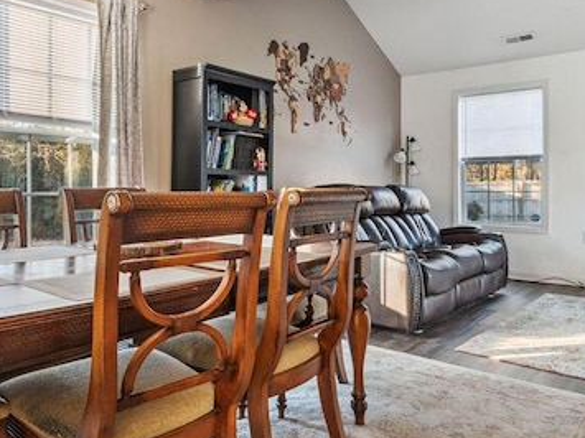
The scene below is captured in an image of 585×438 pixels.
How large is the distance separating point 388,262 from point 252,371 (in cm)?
244

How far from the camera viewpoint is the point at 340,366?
2.72 metres

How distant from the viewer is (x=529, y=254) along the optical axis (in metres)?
6.05

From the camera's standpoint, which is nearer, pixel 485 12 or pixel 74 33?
pixel 74 33

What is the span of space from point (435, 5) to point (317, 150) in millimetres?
2017

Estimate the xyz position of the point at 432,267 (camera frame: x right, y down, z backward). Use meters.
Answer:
(0.99, 0.34, -3.86)

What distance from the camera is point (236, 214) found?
119 cm

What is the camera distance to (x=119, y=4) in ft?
10.4

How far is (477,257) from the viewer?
14.8 feet

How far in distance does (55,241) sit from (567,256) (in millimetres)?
5204

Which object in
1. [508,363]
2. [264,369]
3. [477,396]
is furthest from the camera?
[508,363]

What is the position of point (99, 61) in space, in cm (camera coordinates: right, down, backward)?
(-125, -102, -313)

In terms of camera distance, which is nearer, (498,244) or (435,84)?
(498,244)

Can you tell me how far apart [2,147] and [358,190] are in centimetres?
220

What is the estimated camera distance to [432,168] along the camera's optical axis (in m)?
6.64

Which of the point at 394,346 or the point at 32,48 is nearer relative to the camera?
the point at 32,48

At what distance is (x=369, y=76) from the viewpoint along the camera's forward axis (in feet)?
20.1

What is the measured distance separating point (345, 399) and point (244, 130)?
218 centimetres

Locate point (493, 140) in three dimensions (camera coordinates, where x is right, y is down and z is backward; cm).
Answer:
(232, -93, -626)

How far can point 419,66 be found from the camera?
21.5 ft

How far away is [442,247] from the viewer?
4796 mm

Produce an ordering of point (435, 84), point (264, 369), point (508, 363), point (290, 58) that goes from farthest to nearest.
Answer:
point (435, 84) > point (290, 58) > point (508, 363) > point (264, 369)

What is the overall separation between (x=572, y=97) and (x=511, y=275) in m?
2.04
